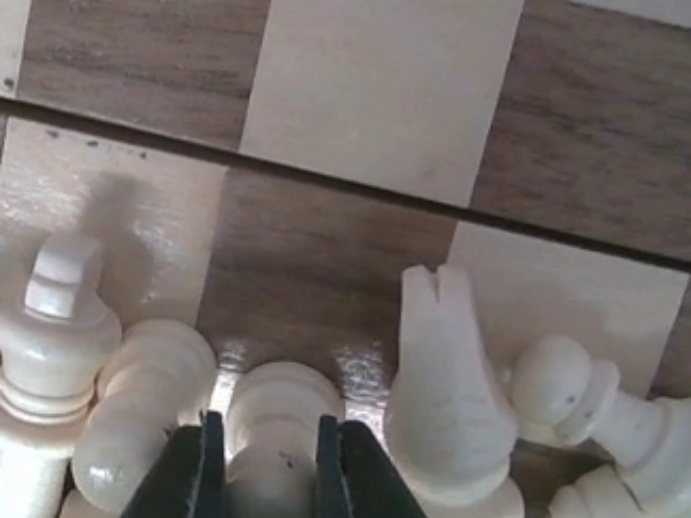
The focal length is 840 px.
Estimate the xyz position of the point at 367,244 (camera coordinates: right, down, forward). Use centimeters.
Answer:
(0.3, -0.2, 11.2)

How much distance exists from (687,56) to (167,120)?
66mm

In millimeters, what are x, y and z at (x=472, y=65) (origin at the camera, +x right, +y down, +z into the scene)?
(16, -24, 105)

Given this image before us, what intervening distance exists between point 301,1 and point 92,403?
5.9cm

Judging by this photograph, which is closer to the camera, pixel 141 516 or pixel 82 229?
pixel 141 516

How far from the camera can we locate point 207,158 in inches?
4.27

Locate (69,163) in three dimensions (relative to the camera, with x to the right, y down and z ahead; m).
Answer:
(-0.037, -0.013, 0.108)

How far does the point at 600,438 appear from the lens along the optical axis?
0.360ft

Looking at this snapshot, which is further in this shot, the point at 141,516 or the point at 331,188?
the point at 331,188

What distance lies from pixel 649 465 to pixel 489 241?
3.3 centimetres

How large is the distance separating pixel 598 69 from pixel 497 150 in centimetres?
1.6

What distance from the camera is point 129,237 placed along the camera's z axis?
0.11 meters

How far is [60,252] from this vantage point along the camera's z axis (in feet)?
0.33

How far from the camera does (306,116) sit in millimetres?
107

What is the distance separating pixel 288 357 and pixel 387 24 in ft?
0.15

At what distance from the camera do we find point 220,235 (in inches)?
4.39

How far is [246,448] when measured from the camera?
9.6cm

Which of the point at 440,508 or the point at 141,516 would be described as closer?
the point at 141,516

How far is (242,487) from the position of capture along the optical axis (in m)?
0.09

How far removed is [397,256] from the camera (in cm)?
11.3

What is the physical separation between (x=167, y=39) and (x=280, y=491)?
57 mm
